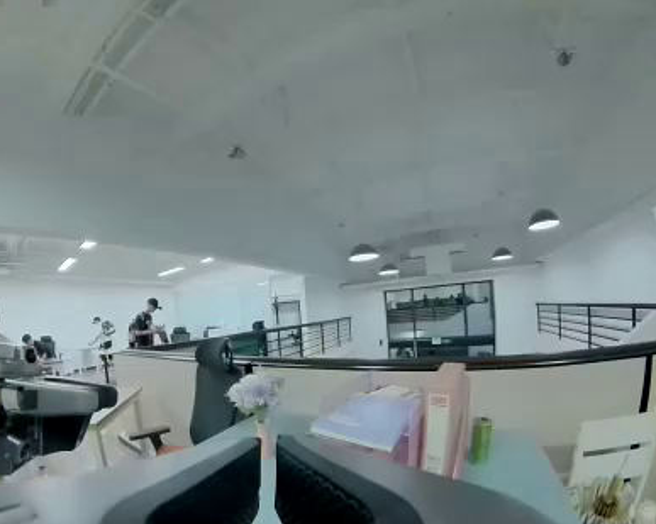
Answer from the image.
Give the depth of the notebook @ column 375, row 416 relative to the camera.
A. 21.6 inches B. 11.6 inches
A. 21.6 inches

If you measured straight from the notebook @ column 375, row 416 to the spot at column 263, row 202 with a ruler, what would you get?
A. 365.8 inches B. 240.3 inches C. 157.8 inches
C. 157.8 inches

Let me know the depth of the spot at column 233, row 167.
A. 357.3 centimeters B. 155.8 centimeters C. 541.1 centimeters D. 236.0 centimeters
A. 357.3 centimeters

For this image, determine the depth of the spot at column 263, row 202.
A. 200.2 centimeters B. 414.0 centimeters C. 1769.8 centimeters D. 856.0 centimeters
B. 414.0 centimeters

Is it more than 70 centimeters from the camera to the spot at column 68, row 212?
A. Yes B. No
A. Yes

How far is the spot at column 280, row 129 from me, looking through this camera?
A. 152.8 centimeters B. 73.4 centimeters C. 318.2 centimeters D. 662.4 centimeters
C. 318.2 centimeters

